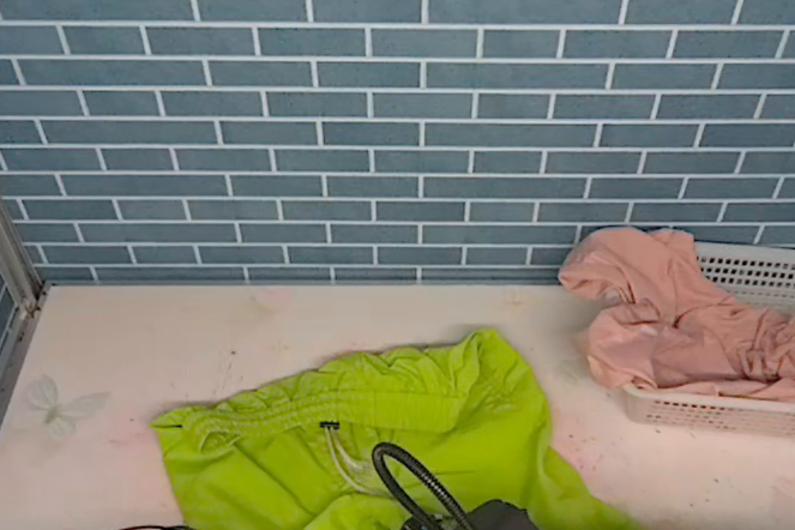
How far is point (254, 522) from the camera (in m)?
0.962
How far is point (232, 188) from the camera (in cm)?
117.0
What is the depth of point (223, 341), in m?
1.179
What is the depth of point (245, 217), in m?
1.212
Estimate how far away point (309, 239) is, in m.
1.237
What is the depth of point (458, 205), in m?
1.187
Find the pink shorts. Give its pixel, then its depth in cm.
(649, 318), 110.2 cm
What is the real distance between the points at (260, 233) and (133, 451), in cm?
35.2
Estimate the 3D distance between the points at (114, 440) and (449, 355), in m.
0.424
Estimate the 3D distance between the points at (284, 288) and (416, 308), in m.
0.193
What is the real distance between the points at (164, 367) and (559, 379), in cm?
51.6
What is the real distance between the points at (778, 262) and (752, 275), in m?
0.036
